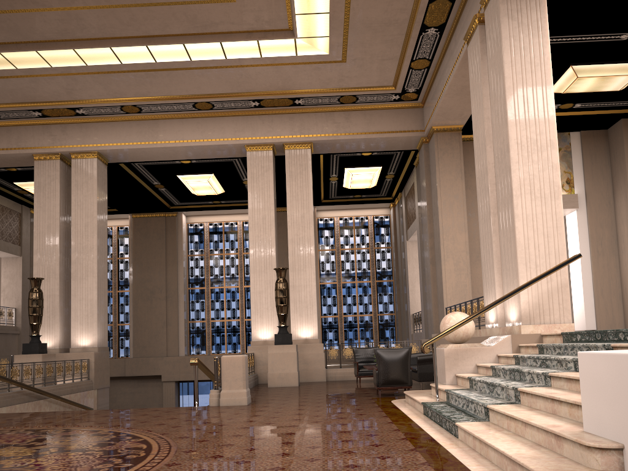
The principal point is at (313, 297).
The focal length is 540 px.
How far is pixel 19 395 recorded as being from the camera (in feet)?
34.5

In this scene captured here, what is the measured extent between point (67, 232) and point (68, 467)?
12.0 meters

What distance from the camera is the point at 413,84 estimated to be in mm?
13301

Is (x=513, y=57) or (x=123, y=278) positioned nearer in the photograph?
(x=513, y=57)

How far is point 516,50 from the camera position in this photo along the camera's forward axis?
7.95 metres

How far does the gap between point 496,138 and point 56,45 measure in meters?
9.18

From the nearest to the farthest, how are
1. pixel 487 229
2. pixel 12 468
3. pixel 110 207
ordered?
pixel 12 468 < pixel 487 229 < pixel 110 207

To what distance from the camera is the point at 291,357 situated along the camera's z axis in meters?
12.4

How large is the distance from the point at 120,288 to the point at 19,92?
386 inches

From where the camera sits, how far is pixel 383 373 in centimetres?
909

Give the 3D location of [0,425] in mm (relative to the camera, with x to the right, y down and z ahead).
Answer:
(-4197, 1721, 7244)

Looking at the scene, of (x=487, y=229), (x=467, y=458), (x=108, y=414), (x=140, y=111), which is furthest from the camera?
(x=140, y=111)

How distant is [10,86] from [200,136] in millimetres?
4549

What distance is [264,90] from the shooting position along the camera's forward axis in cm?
1350

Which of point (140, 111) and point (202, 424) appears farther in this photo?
point (140, 111)

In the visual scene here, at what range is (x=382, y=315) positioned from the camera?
2143 cm

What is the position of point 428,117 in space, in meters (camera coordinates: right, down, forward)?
(2.92, -4.57, 13.70)

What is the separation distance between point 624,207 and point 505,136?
767cm

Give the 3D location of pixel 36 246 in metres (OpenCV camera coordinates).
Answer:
(-7.42, -1.37, 14.45)

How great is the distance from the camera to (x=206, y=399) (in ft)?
68.3

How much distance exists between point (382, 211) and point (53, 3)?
14097 millimetres

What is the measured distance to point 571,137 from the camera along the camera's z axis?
1443 centimetres

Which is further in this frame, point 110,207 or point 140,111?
point 110,207
